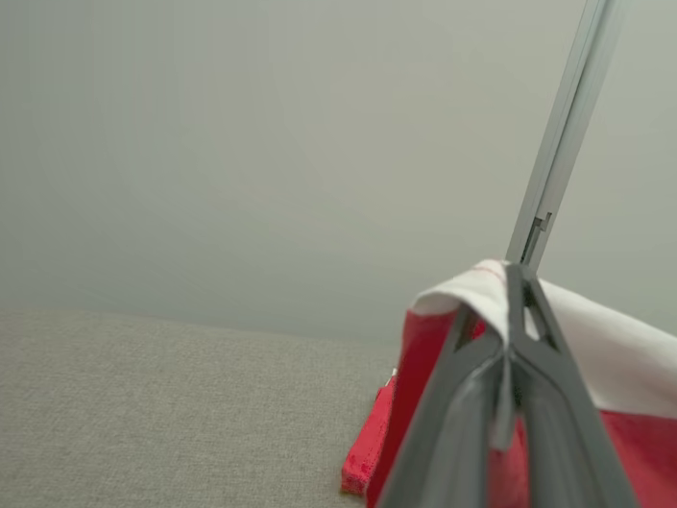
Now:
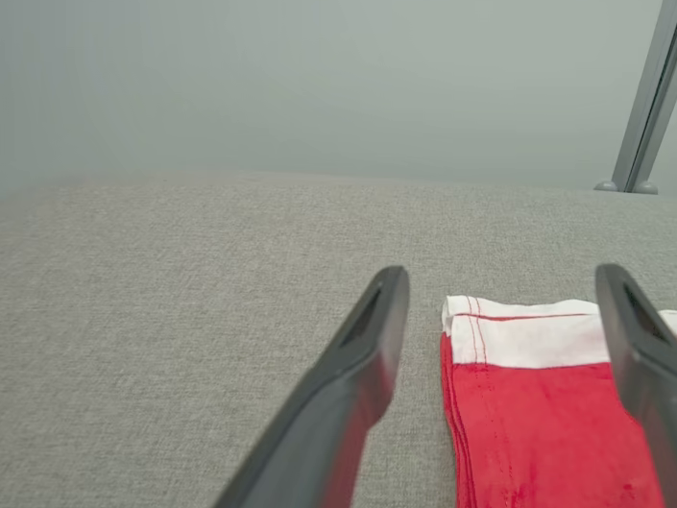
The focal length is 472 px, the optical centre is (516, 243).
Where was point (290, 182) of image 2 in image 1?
[167, 332]
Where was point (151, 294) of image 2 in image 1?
[13, 433]
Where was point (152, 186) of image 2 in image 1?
[22, 324]
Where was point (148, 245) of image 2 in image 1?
[14, 384]
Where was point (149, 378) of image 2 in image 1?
out of view
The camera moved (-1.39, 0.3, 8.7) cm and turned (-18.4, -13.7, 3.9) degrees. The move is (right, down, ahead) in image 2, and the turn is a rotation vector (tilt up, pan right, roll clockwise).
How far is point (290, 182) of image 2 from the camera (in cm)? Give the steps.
Match in image 1: (167, 332)
Lens distortion: too large to triangulate
Depth by eye: about 39.2 cm
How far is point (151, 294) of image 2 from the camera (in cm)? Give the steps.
Match in image 1: (13, 433)
Lens distortion: too large to triangulate
Depth by eye: about 25.4 cm
